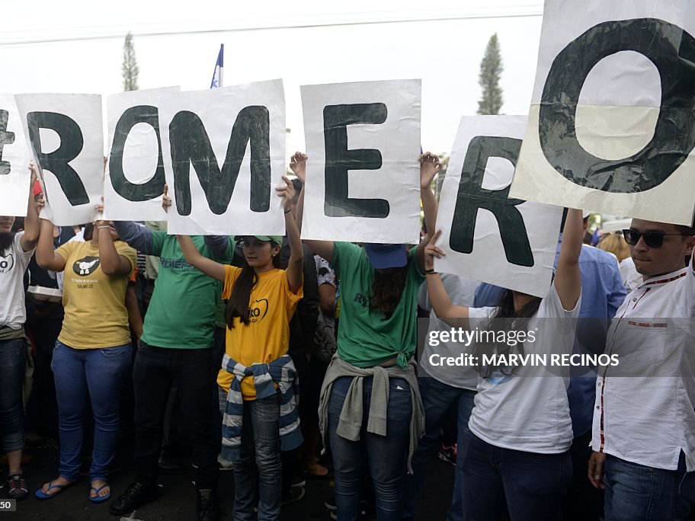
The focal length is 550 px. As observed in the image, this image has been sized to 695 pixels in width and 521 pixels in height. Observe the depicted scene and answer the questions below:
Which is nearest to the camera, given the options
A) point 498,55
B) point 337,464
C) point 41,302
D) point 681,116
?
point 681,116

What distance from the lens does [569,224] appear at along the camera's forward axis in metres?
2.26

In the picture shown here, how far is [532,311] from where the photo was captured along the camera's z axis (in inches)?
95.3

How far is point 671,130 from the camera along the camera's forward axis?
205 centimetres

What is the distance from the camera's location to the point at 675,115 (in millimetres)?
2049

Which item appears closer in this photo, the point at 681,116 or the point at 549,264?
the point at 681,116

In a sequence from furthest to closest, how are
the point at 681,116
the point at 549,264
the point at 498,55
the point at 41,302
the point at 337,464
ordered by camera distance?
the point at 498,55, the point at 41,302, the point at 337,464, the point at 549,264, the point at 681,116

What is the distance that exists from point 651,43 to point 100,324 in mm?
3594

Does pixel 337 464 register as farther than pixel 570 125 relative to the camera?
Yes

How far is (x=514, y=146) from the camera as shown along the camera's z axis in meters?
2.65

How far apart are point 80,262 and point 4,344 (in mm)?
754

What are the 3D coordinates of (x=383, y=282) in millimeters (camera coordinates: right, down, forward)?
(195, 117, 2965)

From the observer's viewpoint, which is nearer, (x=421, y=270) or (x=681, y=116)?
(x=681, y=116)

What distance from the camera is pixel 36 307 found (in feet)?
14.7

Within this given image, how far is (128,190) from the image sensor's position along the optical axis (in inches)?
133

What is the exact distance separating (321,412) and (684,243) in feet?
6.24

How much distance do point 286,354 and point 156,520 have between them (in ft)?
4.77

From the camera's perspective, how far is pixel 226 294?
3.44 metres

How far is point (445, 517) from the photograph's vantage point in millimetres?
3701

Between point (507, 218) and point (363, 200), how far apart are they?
72 cm

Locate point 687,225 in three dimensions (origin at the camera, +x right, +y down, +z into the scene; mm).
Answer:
(1261, -129, 2049)

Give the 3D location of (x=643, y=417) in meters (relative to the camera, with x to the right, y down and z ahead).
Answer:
(1.12, 0.60, 2.09)

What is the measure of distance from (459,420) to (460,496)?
1.39ft
